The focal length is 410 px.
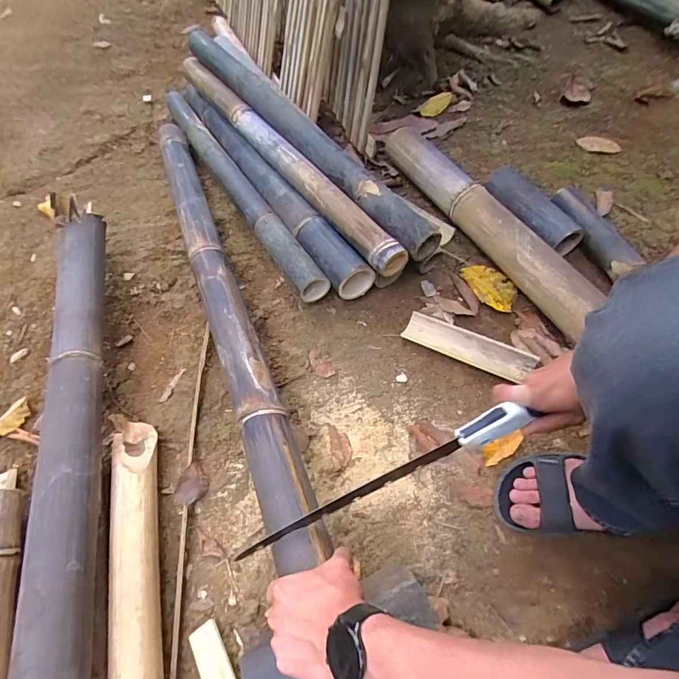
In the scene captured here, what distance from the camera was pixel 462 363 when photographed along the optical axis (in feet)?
2.373

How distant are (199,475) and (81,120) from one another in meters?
1.243

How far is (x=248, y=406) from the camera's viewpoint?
563 mm

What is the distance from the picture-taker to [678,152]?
884 millimetres

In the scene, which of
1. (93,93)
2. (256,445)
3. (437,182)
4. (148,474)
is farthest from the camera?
(93,93)

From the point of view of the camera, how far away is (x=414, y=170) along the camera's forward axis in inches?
36.35

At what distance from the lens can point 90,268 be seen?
75.5 centimetres

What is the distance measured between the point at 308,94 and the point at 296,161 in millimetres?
230

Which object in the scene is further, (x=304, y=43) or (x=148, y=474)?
(x=304, y=43)

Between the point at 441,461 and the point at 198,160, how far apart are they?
0.960 meters

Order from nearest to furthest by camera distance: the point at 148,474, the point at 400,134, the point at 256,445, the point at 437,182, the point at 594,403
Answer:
the point at 594,403
the point at 256,445
the point at 148,474
the point at 437,182
the point at 400,134

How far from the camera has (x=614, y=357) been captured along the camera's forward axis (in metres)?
0.249

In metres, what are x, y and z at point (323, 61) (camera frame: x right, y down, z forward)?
(-0.034, -0.605, 0.896)

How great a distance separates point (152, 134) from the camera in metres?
1.197

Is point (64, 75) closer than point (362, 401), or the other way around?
point (362, 401)

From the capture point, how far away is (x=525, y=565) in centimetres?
55.9

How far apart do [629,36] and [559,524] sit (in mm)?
1304

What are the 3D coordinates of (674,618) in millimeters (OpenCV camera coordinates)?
(362, 302, 444)

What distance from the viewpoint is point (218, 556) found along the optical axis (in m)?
0.592

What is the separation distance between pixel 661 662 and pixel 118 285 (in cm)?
100.7

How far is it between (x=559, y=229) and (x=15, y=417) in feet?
3.418

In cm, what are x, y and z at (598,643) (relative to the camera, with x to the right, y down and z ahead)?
(29.1, 34.1, 46.1)

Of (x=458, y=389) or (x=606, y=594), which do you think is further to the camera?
(x=458, y=389)
